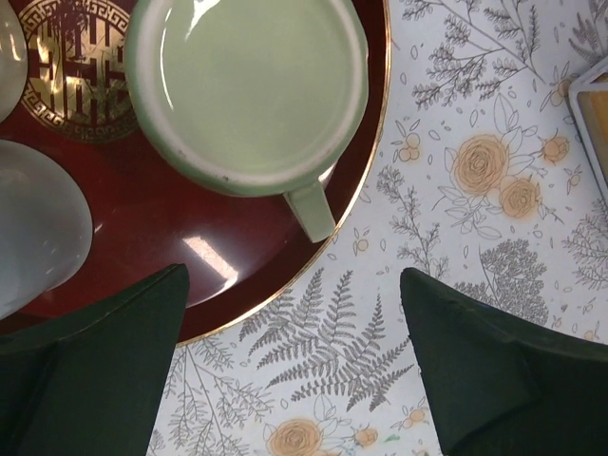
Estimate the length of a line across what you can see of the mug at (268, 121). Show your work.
True size: about 7.3 cm
Opposite edges: (139, 121), (360, 121)
Size in pixels = 360 - 139 = 221 px
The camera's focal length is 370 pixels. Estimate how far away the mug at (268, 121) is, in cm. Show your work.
Depth = focal length * true size / size in pixels = 370 * 7.3 / 221 = 12.2 cm
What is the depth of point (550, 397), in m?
0.063
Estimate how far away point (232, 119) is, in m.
0.119
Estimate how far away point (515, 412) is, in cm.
7.3
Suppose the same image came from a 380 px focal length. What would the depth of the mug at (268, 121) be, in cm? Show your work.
Depth = focal length * true size / size in pixels = 380 * 7.3 / 221 = 12.6 cm
